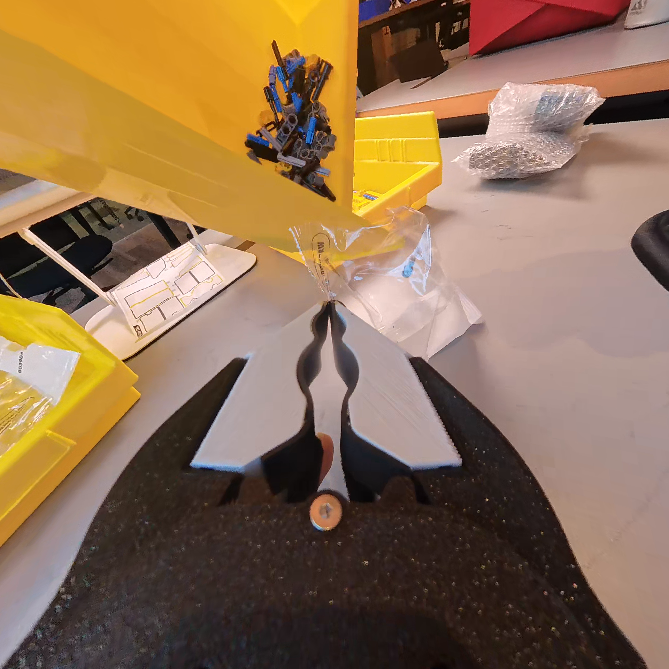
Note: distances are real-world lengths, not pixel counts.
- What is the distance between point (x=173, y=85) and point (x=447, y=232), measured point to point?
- About 284 millimeters
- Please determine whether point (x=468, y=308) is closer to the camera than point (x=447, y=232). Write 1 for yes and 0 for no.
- 1
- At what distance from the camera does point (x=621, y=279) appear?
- About 221 millimeters
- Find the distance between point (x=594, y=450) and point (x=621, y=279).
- About 153 millimeters
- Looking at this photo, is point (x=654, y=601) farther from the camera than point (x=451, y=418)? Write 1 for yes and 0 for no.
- 1
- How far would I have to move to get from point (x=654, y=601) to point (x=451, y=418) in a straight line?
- About 133 millimeters
